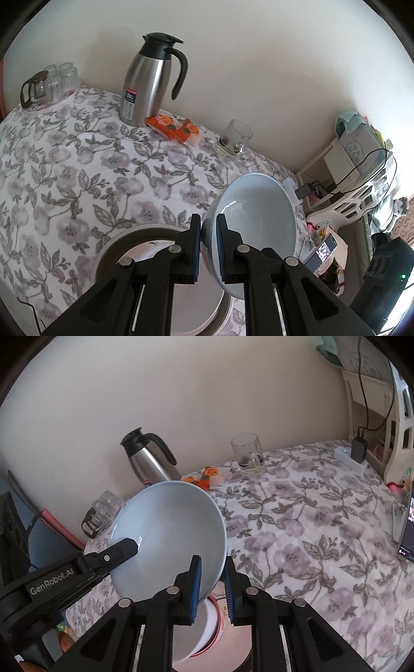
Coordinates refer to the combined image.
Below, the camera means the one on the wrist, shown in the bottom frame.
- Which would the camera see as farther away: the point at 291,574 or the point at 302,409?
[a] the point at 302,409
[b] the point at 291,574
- [a] the point at 302,409
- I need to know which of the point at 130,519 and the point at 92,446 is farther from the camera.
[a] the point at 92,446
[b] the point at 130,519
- [a] the point at 92,446
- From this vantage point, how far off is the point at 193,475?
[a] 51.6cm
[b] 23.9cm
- [a] 51.6cm
